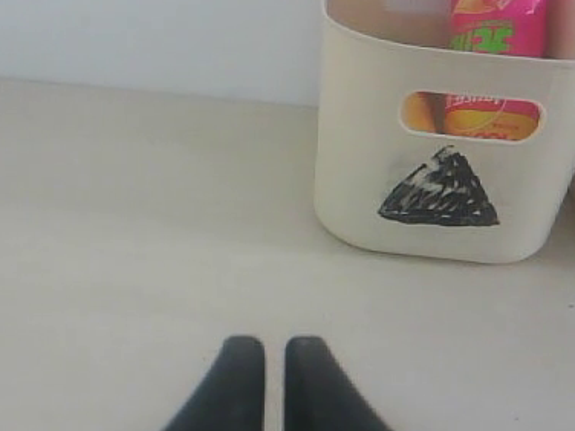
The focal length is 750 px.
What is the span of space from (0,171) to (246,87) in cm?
23.3

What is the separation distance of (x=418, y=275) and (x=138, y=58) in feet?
1.11

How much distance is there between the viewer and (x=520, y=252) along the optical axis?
48.5 cm

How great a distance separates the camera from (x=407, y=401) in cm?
38.2

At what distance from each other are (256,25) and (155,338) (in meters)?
0.34

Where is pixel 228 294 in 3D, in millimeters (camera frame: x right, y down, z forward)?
(-35, 46, 442)

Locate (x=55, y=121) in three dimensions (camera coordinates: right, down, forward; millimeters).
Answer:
(-189, -77, 615)

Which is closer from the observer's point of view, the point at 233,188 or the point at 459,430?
the point at 459,430

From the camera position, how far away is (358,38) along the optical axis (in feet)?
1.36

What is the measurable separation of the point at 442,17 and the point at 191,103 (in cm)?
22.7

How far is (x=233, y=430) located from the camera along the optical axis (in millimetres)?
85

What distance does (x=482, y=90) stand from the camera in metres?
0.41

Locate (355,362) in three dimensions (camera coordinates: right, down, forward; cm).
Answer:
(3.6, 7.9, 40.3)

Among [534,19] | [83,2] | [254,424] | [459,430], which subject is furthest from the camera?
[83,2]

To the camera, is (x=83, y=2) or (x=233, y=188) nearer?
(x=233, y=188)

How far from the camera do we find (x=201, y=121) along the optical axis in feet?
2.09

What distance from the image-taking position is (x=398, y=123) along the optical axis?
43.2 centimetres

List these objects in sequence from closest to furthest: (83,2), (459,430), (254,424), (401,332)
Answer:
1. (254,424)
2. (459,430)
3. (401,332)
4. (83,2)

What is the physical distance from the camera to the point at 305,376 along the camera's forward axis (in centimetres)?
10.4

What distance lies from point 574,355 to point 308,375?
1.183 feet

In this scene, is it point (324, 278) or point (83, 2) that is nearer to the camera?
point (324, 278)

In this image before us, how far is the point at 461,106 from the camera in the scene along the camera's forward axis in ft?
1.71

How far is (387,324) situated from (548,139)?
0.14m
